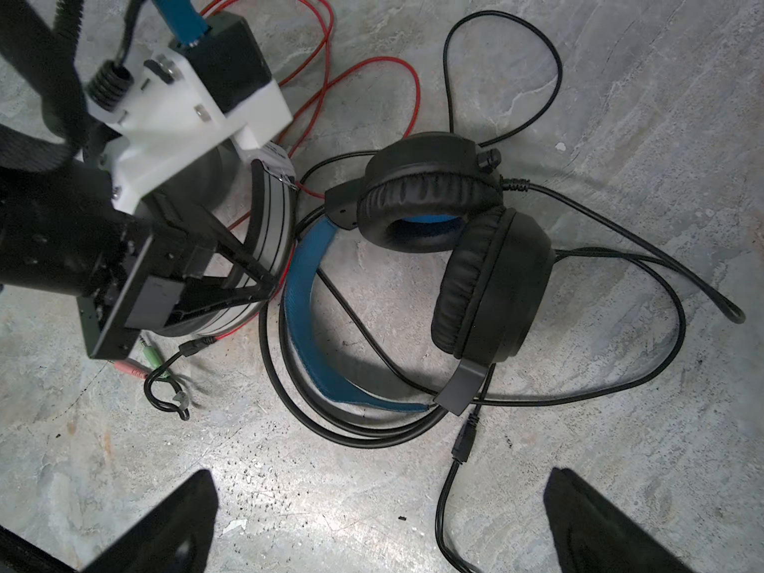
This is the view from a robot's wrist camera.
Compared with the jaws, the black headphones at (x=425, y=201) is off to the right.
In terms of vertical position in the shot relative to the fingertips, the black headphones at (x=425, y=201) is further up.
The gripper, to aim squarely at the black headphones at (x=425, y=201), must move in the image up.
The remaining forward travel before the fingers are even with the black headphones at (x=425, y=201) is 6 inches.
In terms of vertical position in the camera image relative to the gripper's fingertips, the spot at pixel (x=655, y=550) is further down.
